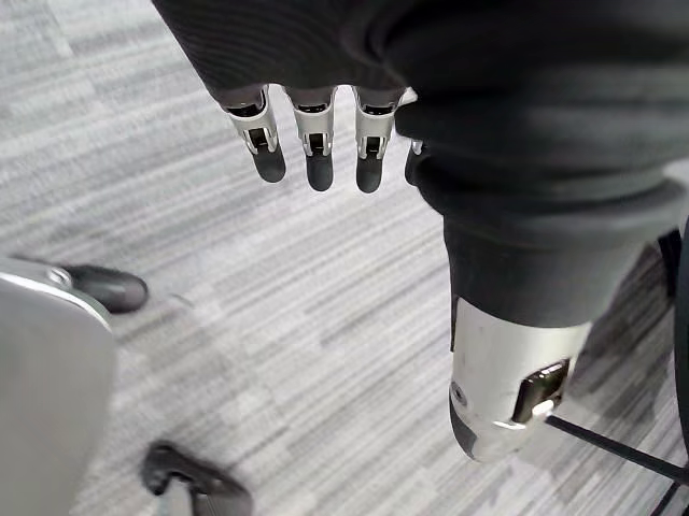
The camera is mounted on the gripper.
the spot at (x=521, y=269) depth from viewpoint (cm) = 6
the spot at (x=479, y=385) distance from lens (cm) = 8
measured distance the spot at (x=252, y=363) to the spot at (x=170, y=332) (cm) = 14
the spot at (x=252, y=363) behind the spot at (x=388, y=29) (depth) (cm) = 50
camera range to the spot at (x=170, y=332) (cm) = 51
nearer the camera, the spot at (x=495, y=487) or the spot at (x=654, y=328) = spot at (x=495, y=487)
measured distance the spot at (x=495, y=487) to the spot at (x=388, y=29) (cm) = 97
